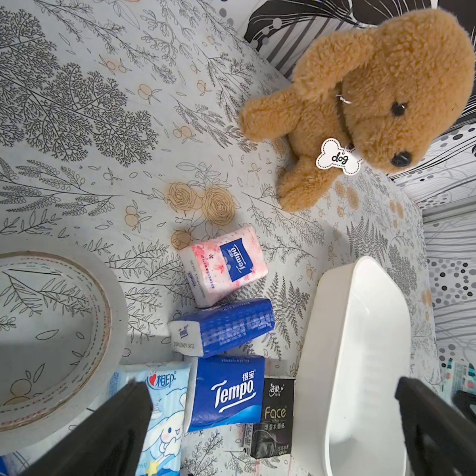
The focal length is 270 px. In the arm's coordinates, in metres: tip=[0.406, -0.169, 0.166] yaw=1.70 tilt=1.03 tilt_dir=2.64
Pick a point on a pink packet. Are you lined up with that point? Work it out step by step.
Pink packet: at (225, 263)
Spot straight below the gripper: (126, 358)
Error right in the image ≈ 0.063 m
Error up in the image ≈ 0.072 m
Image right, in the arm's axes = (cos(yaw), sin(yaw)) = (cos(1.70), sin(1.70)) = (-0.129, 0.992)
Image up, in the arm's axes = (-sin(yaw), cos(yaw)) = (-0.992, -0.129)
Move = error right × image right + error up × image up = 0.063 × (-0.129, 0.992) + 0.072 × (-0.992, -0.129) = (-0.080, 0.053) m
Goal = tip + move = (0.406, -0.169) + (-0.080, 0.053) = (0.326, -0.116) m
Distance to move = √((-0.080)² + 0.053²) = 0.096 m
Lined up (within 0.02 m)? 0.096 ≥ 0.02, so no
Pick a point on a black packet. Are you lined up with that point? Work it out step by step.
Black packet: at (267, 435)
Spot straight below the gripper: (126, 358)
Error right in the image ≈ 0.122 m
Error up in the image ≈ -0.068 m
Image right, in the arm's axes = (cos(yaw), sin(yaw)) = (cos(1.70), sin(1.70)) = (-0.129, 0.992)
Image up, in the arm's axes = (-sin(yaw), cos(yaw)) = (-0.992, -0.129)
Move = error right × image right + error up × image up = 0.122 × (-0.129, 0.992) + (-0.068) × (-0.992, -0.129) = (0.052, 0.130) m
Goal = tip + move = (0.406, -0.169) + (0.052, 0.130) = (0.458, -0.039) m
Distance to move = √(0.052² + 0.130²) = 0.140 m
Lined up (within 0.02 m)? 0.140 ≥ 0.02, so no
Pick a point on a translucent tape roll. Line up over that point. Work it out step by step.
Translucent tape roll: at (5, 319)
Spot straight below the gripper: (126, 358)
Error right in the image ≈ -0.071 m
Error up in the image ≈ 0.025 m
Image right, in the arm's axes = (cos(yaw), sin(yaw)) = (cos(1.70), sin(1.70)) = (-0.129, 0.992)
Image up, in the arm's axes = (-sin(yaw), cos(yaw)) = (-0.992, -0.129)
Move = error right × image right + error up × image up = -0.071 × (-0.129, 0.992) + 0.025 × (-0.992, -0.129) = (-0.016, -0.074) m
Goal = tip + move = (0.406, -0.169) + (-0.016, -0.074) = (0.390, -0.243) m
Distance to move = √((-0.016)² + (-0.074)²) = 0.076 m
Already lined up (within 0.02 m)? 0.076 ≥ 0.02, so no
